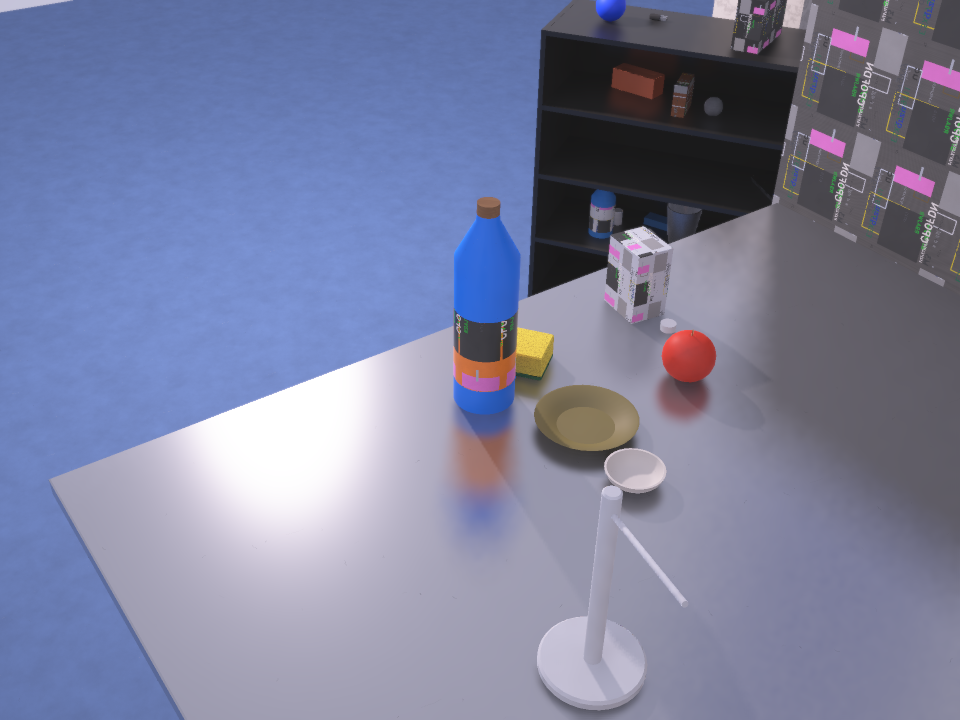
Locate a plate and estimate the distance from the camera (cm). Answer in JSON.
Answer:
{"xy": [586, 417], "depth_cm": 149.4}

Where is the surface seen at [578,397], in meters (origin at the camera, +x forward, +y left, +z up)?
(1.520, -0.141, -0.054)

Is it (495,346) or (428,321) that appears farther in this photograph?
(428,321)

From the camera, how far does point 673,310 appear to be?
5.673 feet

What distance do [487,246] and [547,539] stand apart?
1.236 ft

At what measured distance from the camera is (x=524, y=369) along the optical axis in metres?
1.565

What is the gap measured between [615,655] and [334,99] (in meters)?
3.509

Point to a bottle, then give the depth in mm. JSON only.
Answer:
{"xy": [486, 313], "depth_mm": 1402}

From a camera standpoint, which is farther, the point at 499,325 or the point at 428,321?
the point at 428,321

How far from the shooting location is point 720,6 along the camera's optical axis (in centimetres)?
263.7

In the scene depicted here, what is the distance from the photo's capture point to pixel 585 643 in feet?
3.700

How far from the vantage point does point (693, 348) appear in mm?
1527

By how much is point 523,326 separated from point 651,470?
0.379 metres

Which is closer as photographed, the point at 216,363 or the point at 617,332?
the point at 617,332

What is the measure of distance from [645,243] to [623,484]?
0.445 m

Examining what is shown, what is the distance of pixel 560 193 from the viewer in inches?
110.34

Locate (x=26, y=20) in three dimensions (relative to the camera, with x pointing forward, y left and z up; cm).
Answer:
(500.6, 213.2, 159.6)

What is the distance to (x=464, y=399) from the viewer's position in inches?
59.02

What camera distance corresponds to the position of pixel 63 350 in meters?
2.857
